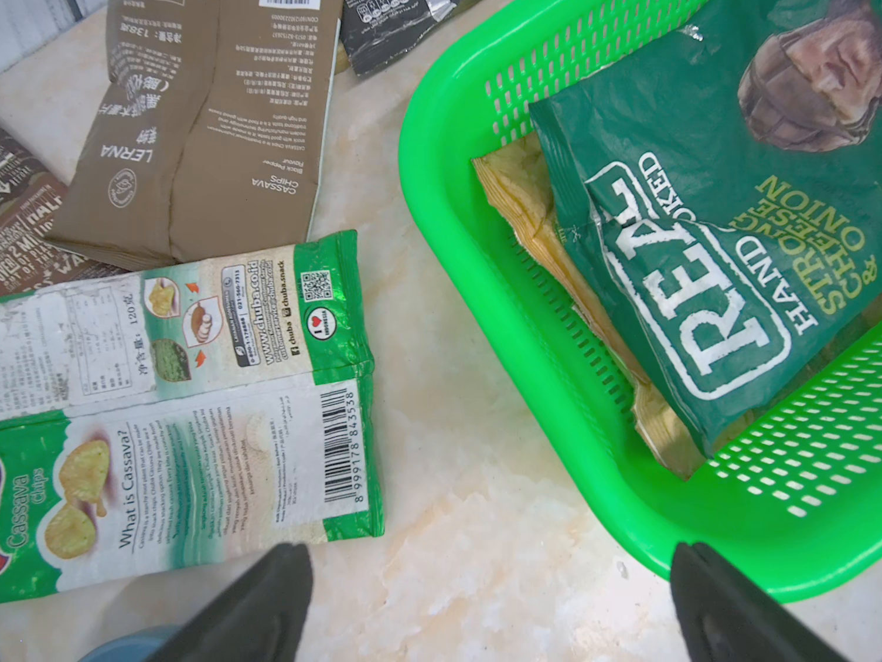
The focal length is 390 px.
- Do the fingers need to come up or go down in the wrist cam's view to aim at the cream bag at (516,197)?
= up
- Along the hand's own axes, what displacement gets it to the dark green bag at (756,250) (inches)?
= right by 5.3, up by 1.3, forward by 4.9
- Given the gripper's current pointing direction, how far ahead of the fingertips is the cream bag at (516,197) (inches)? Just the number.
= 6.7
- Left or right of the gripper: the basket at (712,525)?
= right
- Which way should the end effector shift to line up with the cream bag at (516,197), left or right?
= right
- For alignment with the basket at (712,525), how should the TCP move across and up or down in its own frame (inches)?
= right by 3.8, down by 2.1
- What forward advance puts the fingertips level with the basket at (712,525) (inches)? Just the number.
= 1.9
